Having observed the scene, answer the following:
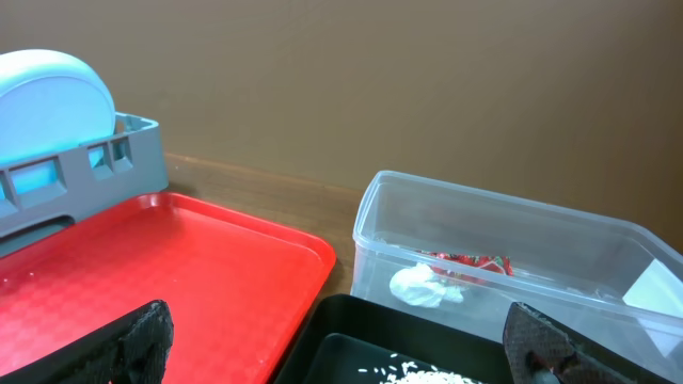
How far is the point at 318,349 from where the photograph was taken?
0.307 metres

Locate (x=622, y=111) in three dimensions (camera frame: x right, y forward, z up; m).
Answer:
(0.422, 0.509, 0.118)

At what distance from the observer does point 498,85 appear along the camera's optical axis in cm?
52.8

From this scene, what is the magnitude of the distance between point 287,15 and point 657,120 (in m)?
0.578

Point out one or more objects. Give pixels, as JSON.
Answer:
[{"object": "clear tub", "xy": [512, 229]}]

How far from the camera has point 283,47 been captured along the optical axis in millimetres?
567

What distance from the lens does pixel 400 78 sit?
21.68 inches

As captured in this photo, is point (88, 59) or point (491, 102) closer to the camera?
point (491, 102)

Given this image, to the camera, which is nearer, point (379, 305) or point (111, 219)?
point (379, 305)

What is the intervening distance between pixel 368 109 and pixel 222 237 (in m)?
0.312

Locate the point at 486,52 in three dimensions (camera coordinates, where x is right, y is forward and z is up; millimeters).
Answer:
(220, 513, 206)

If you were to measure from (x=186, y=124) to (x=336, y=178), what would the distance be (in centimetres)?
30.5

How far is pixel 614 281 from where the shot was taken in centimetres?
40.9

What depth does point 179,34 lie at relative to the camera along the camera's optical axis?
59.3 centimetres

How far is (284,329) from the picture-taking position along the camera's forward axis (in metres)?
0.324

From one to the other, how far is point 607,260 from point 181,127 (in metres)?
0.703

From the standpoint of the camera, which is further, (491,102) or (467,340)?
(491,102)

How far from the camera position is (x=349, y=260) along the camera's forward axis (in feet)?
1.427
